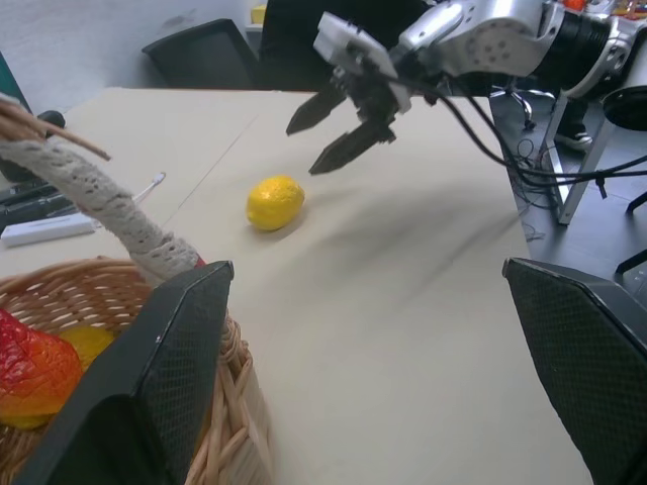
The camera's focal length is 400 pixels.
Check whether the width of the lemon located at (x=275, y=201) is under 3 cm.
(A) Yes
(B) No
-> B
